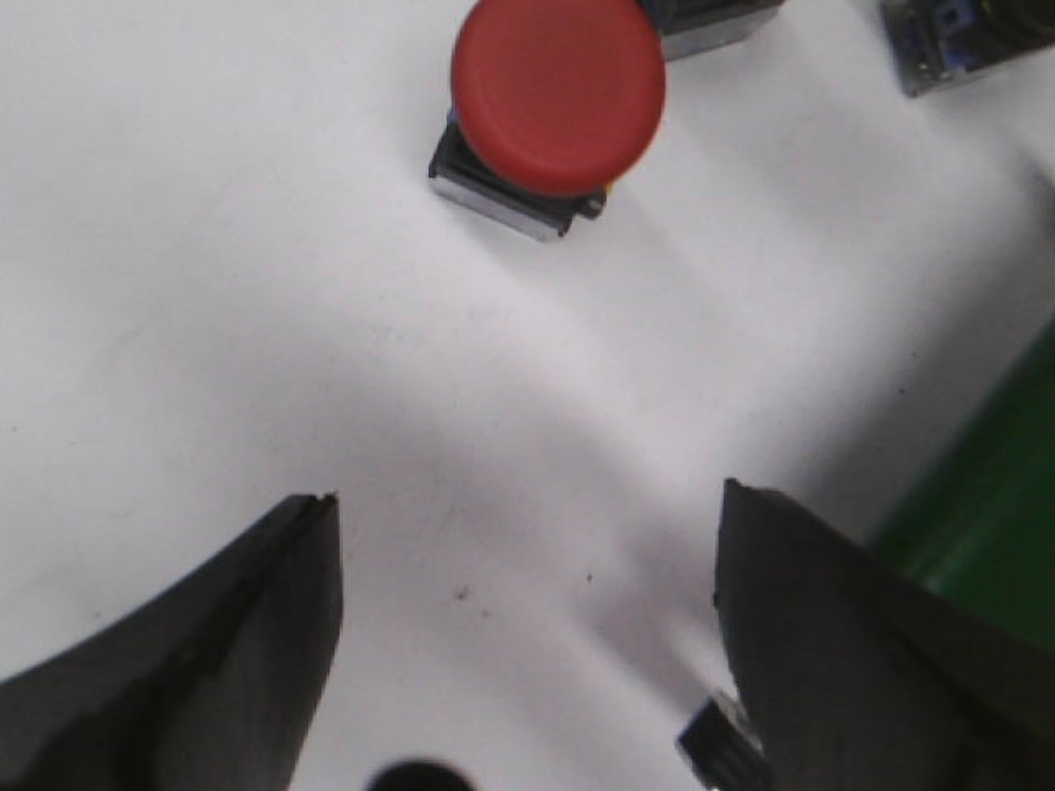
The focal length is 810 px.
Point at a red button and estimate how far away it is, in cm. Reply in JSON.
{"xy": [557, 81], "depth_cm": 14.0}
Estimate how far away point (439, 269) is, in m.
0.21
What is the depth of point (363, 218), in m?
0.21
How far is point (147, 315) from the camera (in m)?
0.20
